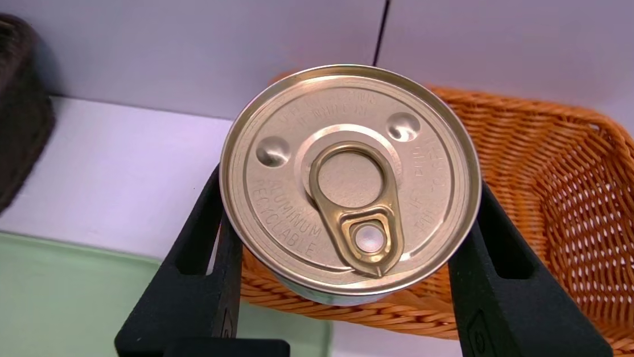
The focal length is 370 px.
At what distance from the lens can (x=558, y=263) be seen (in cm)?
31.3

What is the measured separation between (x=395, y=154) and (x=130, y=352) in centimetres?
7.5

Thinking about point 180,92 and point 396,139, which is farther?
point 180,92

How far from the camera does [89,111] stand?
40.8cm

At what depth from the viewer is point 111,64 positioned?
361 mm

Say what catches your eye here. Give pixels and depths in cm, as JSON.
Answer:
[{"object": "tin can", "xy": [349, 176], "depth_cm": 9.6}, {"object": "orange-tan basket", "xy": [583, 198], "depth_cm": 31.2}]

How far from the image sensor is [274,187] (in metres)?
0.10

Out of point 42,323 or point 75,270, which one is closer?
point 42,323

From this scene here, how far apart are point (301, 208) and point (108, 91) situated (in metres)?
0.39

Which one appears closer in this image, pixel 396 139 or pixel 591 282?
pixel 396 139

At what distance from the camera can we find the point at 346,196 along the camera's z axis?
0.09 m

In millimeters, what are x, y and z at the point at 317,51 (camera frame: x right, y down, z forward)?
(0, -107, 311)

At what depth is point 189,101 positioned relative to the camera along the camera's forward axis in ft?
1.28

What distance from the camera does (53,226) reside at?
331 millimetres

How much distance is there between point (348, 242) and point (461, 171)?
3.7 cm

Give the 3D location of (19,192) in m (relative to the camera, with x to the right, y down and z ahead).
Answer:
(-0.291, 0.014, 0.350)

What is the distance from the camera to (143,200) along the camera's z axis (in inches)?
13.81

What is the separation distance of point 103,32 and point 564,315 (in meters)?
0.39
